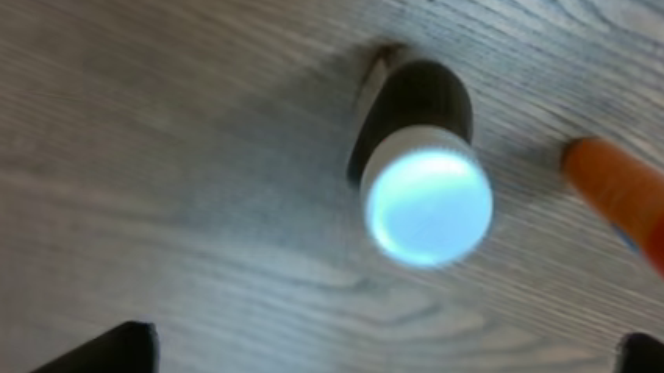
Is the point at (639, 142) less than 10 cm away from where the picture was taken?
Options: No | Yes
No
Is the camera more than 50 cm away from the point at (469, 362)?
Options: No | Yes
No
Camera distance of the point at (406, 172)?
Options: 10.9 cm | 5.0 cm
10.9 cm
